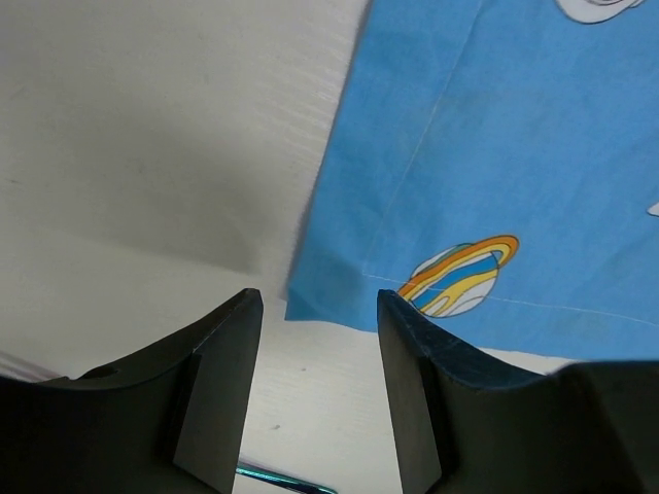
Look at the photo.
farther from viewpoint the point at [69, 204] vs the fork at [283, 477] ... the fork at [283, 477]
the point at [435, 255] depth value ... 6 inches
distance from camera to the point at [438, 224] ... 6 inches
